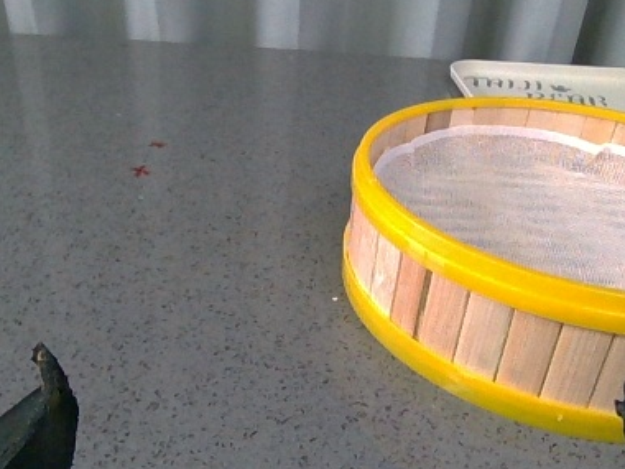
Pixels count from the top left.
> I need to center on the round wooden steamer basket at (533, 346). Shift left or right?
Right
> Estimate depth: the round wooden steamer basket at (533, 346).
~24.7 centimetres
